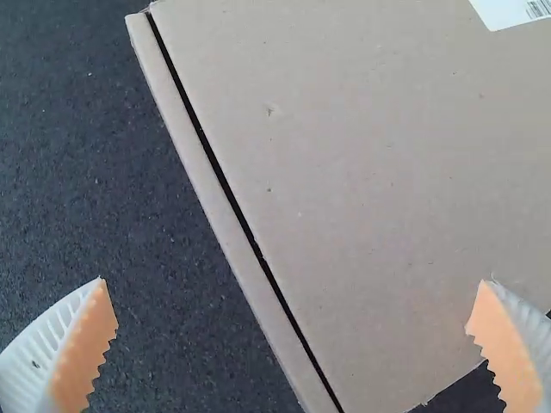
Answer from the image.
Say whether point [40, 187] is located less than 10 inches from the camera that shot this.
yes
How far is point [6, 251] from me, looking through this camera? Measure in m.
Its depth is about 0.179 meters.
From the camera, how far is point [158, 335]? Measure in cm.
Roughly 18.4 centimeters.
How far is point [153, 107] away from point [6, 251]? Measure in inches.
About 3.8 inches.
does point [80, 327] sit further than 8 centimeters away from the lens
yes
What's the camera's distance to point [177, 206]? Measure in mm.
I'd estimate 194 millimeters.
